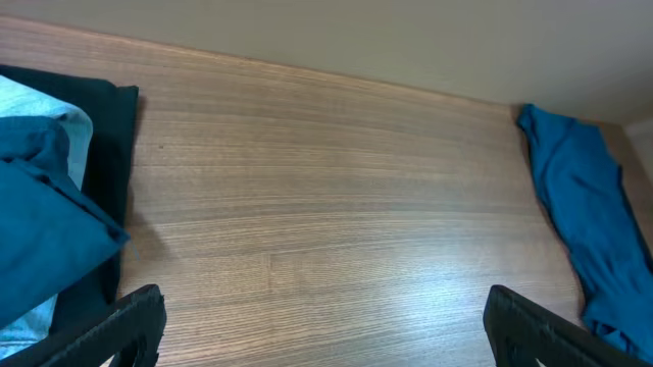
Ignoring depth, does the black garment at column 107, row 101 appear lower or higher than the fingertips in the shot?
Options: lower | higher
higher
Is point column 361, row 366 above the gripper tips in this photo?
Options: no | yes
no
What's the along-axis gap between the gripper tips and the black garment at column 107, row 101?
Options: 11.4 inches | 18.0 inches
11.4 inches
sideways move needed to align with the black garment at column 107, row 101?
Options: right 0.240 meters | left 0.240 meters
left 0.240 meters
